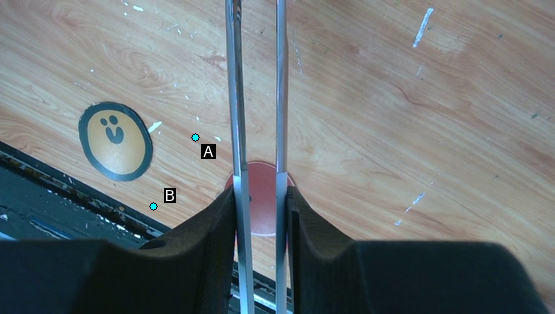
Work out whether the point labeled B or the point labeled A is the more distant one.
The point labeled B
